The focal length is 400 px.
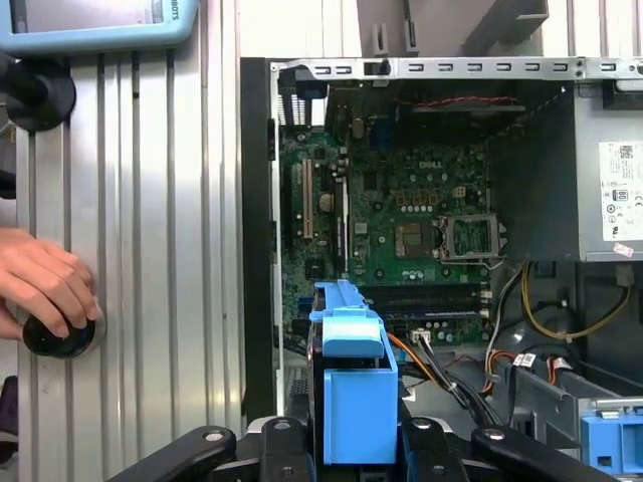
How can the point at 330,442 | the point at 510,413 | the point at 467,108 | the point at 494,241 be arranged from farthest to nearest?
the point at 494,241, the point at 510,413, the point at 467,108, the point at 330,442

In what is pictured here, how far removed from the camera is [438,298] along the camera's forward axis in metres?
0.438

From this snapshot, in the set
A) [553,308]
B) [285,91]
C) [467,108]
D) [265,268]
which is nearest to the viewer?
[265,268]

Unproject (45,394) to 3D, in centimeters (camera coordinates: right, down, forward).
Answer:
(-31.1, 16.9, 44.8)

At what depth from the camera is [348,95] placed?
1.102 ft

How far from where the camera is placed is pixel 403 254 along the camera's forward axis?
442 millimetres

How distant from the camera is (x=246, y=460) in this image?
104 millimetres

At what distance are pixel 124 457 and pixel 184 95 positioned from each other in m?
0.422

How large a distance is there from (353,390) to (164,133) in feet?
1.412

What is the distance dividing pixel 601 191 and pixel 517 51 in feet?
0.800

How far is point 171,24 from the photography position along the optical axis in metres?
0.427

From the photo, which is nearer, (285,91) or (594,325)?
(285,91)

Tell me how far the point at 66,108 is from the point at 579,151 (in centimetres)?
52.0

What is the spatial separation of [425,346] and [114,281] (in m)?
0.353

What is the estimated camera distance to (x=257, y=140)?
0.940 ft

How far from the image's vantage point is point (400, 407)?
12.7 cm

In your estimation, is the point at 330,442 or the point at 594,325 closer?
the point at 330,442

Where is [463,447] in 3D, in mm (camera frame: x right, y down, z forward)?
(41, 58, 113)

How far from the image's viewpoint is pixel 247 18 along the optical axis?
1.531 feet

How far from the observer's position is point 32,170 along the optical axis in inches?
18.04

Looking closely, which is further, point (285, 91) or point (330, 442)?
point (285, 91)

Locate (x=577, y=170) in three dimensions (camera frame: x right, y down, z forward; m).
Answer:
(0.202, -0.059, 0.308)

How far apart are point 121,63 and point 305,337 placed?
0.380 m
